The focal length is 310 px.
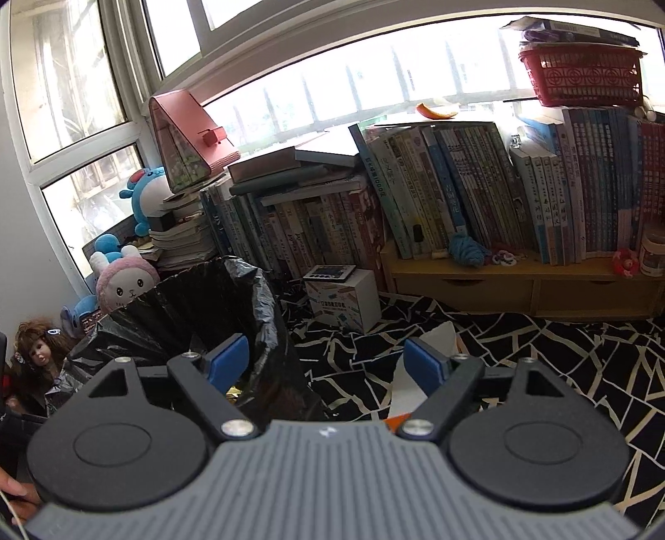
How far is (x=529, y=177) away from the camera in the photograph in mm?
341

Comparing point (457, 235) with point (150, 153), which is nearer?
point (457, 235)

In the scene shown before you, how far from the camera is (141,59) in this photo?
68.4 centimetres

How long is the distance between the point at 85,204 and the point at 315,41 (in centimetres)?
74.6

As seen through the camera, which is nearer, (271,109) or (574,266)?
(574,266)

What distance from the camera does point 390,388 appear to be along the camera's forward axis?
15.60 inches

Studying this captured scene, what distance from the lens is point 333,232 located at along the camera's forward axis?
542mm

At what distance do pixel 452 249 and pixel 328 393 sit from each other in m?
0.283

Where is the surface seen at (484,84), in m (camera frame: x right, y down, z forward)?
(0.317, -0.374, 0.500)

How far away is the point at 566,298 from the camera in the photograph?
373 millimetres

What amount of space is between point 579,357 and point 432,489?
42.7cm

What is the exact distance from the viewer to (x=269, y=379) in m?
0.168

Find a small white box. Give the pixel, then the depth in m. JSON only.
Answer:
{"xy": [345, 299], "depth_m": 0.502}

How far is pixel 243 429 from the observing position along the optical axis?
2.19 inches

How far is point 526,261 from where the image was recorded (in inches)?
16.04

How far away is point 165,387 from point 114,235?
2.876 feet

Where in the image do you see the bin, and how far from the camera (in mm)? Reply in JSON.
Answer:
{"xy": [187, 308], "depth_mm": 349}

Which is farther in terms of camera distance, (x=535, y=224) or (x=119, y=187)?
(x=119, y=187)

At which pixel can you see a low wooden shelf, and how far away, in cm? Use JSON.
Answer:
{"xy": [520, 287], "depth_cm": 40.4}

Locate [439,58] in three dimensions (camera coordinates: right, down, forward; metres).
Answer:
(0.227, -0.432, 0.506)
